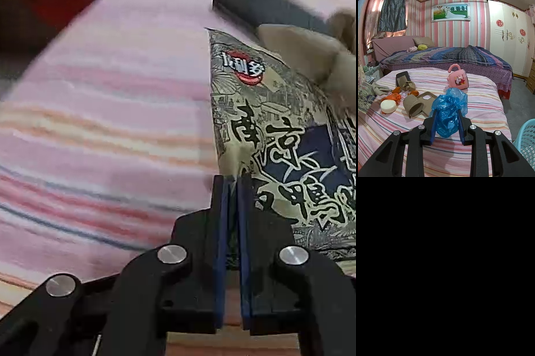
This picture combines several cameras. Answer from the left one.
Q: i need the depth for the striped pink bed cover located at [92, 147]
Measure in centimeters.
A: approximately 26 centimeters
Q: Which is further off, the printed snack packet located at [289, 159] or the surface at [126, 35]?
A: the surface at [126, 35]
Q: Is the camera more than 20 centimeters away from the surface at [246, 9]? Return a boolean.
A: true
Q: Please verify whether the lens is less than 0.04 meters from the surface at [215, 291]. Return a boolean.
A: false
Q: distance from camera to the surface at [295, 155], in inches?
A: approximately 6 inches
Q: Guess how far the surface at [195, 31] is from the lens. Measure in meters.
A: approximately 0.35 meters
